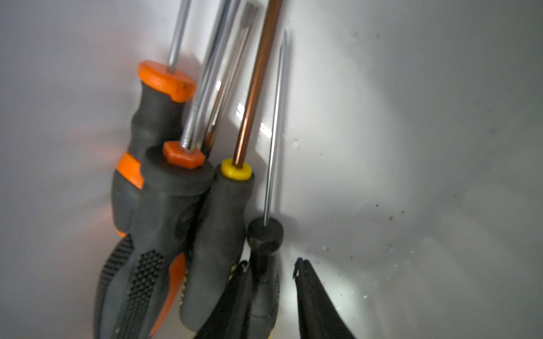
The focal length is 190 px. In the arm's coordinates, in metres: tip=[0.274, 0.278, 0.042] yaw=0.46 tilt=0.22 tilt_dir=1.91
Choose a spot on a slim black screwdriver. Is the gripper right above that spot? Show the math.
Slim black screwdriver: at (264, 235)
Going straight down, the gripper lands at: (273, 273)
Error right in the picture ≈ -0.005 m
Error up in the picture ≈ 0.019 m
Picture right, in the arm's axes = (cos(yaw), sin(yaw)) = (cos(0.46), sin(0.46)) = (0.896, 0.444)
Picture up, in the arm's axes = (-sin(yaw), cos(yaw)) = (-0.444, 0.896)
Move = error right × picture right + error up × picture up = -0.005 × (0.896, 0.444) + 0.019 × (-0.444, 0.896) = (-0.013, 0.015) m
Target = tip + move = (0.274, 0.278) + (-0.013, 0.015) = (0.261, 0.293) m
Distance to move = √((-0.013)² + 0.015²) = 0.01985 m
Lined up (within 0.02 m)? 0.01985 < 0.02, so yes
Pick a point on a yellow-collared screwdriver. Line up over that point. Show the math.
Yellow-collared screwdriver: at (223, 220)
Going straight down, the gripper lands at: (273, 273)
Error right in the picture ≈ -0.022 m
Error up in the picture ≈ 0.030 m
Picture right, in the arm's axes = (cos(yaw), sin(yaw)) = (cos(0.46), sin(0.46)) = (0.896, 0.444)
Picture up, in the arm's axes = (-sin(yaw), cos(yaw)) = (-0.444, 0.896)
Move = error right × picture right + error up × picture up = -0.022 × (0.896, 0.444) + 0.030 × (-0.444, 0.896) = (-0.033, 0.017) m
Target = tip + move = (0.274, 0.278) + (-0.033, 0.017) = (0.241, 0.295) m
Distance to move = √((-0.033)² + 0.017²) = 0.037 m
Lined up before the move (within 0.02 m)? 0.037 ≥ 0.02, so no
